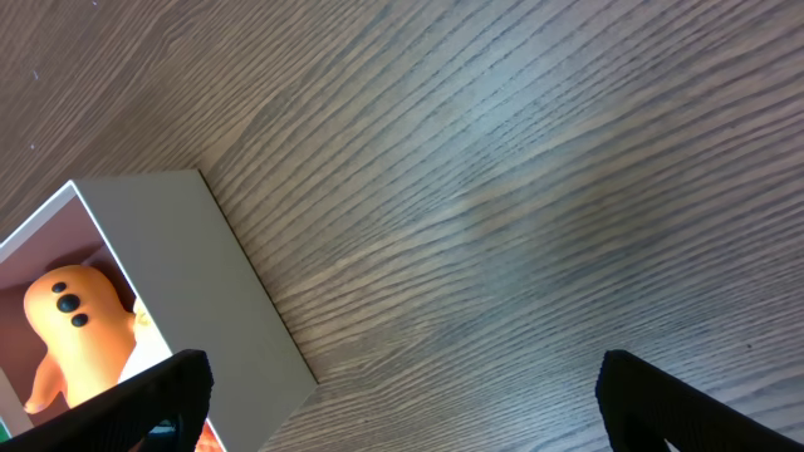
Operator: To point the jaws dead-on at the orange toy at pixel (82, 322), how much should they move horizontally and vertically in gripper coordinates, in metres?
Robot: The in-plane displacement from the gripper axis to the orange toy at pixel (82, 322) amounts to 0.241 metres left and 0.123 metres down.
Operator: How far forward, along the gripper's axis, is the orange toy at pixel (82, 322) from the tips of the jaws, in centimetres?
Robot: 17.4 centimetres ahead.
